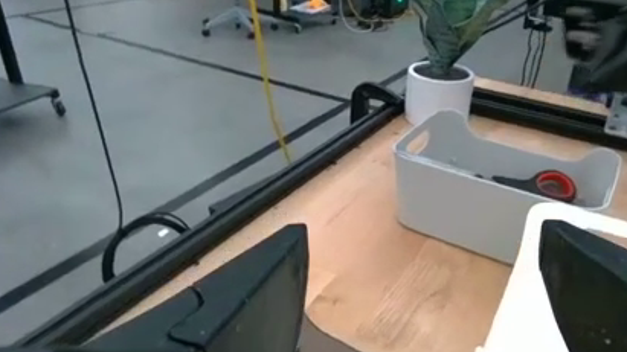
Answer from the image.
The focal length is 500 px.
The camera sees point (368, 212) at a depth of 0.52 m.
The estimated distance from point (316, 313) to point (270, 296) is 0.33 m.
Checking point (252, 81) against point (192, 34), the one with less depth is point (252, 81).
Comparing point (270, 296) with point (40, 253), the object at greater depth is point (40, 253).
Looking at point (316, 313) and point (382, 43), the camera sits closer to point (316, 313).
